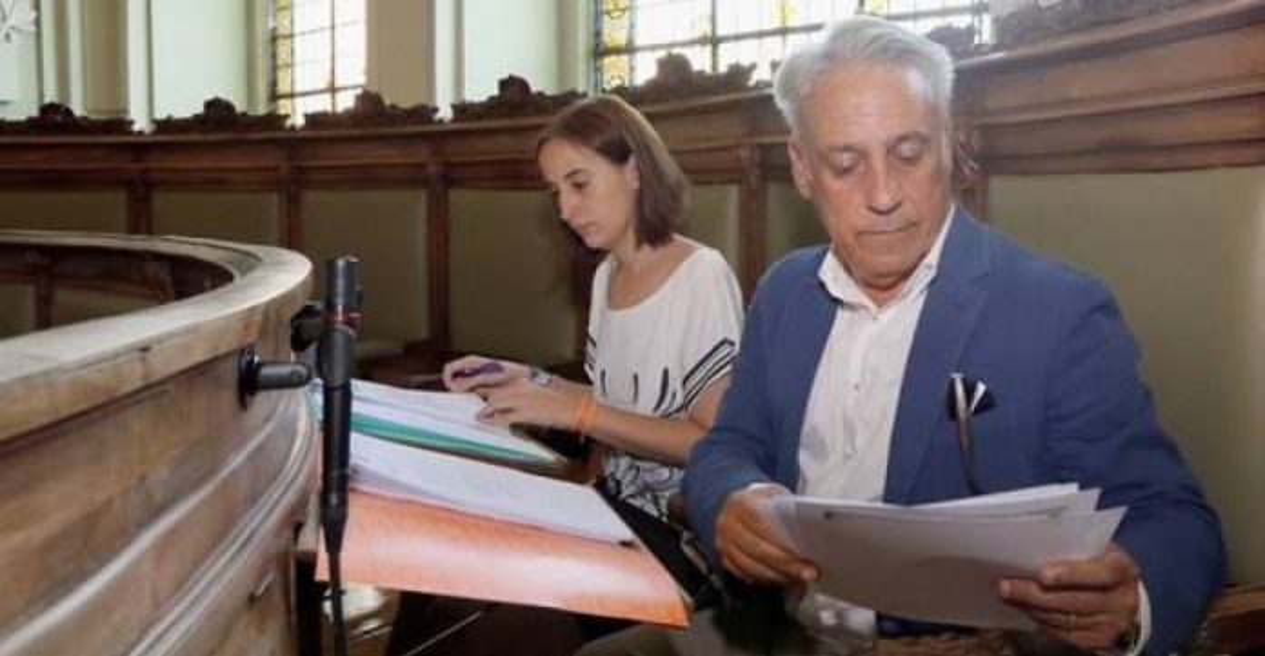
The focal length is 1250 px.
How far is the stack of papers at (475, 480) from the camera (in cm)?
131.1
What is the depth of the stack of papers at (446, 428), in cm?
170.0
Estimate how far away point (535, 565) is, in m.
1.109
